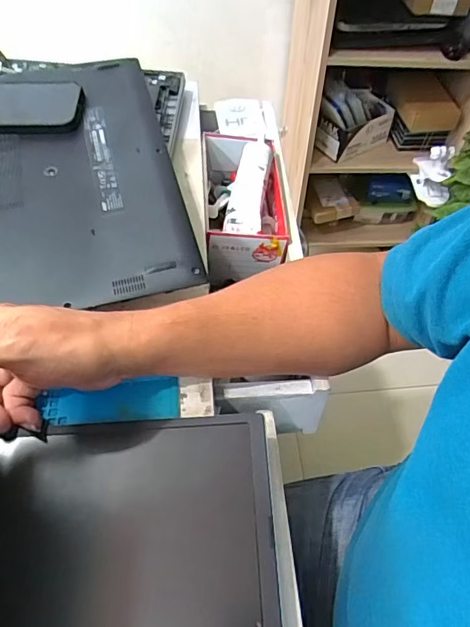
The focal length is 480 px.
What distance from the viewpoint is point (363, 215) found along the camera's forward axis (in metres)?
1.403

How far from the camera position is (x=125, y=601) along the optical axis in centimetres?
39.8

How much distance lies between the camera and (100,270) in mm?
427

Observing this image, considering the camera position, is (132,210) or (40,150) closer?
(132,210)

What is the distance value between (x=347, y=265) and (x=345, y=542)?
0.285 meters

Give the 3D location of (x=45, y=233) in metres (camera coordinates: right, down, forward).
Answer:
(-0.169, -0.072, 0.454)

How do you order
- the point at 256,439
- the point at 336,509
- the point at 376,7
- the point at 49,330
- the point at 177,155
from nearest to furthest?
the point at 49,330 < the point at 256,439 < the point at 336,509 < the point at 177,155 < the point at 376,7

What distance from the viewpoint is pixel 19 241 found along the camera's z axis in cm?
44.8

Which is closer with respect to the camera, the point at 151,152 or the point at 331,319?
the point at 331,319

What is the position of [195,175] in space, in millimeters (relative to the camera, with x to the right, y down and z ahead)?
(-45, -164, 586)

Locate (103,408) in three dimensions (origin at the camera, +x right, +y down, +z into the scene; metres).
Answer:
(-0.104, 0.076, 0.395)

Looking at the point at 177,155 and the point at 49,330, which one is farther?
the point at 177,155

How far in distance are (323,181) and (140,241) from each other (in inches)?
37.41

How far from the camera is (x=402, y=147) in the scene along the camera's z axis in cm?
122.5

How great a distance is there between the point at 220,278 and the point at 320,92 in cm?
65.8

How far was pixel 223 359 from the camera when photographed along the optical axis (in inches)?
14.96

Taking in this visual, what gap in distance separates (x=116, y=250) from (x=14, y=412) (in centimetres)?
15.6

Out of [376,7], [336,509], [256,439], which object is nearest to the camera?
[256,439]

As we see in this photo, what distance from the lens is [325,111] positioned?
1112 mm

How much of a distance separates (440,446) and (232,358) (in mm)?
165

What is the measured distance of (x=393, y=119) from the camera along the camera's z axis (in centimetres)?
118.7

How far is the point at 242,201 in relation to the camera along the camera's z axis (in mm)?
576

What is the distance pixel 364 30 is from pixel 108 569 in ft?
3.374
